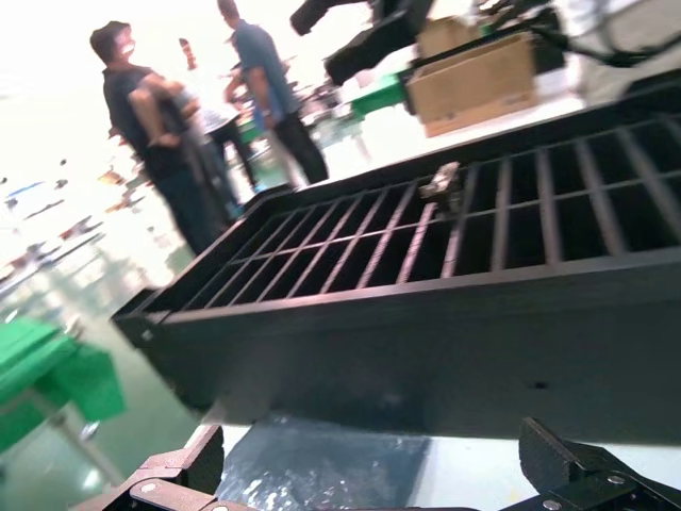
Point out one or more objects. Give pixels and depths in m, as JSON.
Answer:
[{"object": "card", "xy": [439, 182], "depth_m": 0.416}, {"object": "container wall", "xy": [427, 351], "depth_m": 0.288}, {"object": "packaging", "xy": [318, 468], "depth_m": 0.358}]

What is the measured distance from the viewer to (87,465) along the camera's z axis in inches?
65.09

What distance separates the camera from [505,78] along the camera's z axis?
3.496 feet

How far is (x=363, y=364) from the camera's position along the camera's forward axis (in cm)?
32.1

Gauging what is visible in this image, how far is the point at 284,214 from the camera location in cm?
63.3

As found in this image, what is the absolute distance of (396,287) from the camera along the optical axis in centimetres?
27.9

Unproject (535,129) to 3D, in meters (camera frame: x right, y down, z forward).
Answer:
(0.220, -0.138, 0.462)

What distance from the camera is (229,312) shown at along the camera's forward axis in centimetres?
35.7

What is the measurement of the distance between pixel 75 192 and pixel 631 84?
6.145 meters

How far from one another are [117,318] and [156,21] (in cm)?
575.5

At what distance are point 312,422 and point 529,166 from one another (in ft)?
1.137

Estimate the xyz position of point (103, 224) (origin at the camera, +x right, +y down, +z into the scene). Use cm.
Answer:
(-318.5, -40.0, 562.8)

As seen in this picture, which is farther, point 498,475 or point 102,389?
point 102,389

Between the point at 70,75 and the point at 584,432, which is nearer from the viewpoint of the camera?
the point at 584,432

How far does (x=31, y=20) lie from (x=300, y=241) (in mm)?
5989

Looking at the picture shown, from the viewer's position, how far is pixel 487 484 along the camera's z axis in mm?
292

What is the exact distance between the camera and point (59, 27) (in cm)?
485.4

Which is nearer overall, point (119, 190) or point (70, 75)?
point (70, 75)
